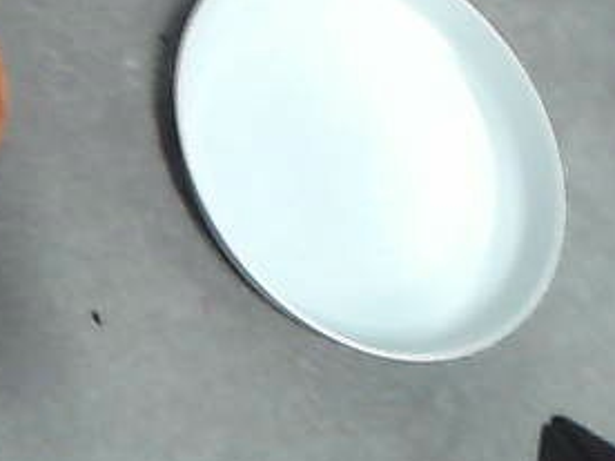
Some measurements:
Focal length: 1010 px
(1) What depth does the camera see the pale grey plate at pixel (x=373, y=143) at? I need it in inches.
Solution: 17.5 in, roughly.
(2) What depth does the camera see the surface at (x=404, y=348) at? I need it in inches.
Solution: 16.1 in, roughly.
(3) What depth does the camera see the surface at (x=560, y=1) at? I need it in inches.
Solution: 21.4 in, roughly.
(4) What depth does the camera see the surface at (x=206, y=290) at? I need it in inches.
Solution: 15.1 in, roughly.
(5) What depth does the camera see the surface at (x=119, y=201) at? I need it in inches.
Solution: 14.8 in, roughly.
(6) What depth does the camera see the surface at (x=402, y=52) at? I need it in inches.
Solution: 18.5 in, roughly.
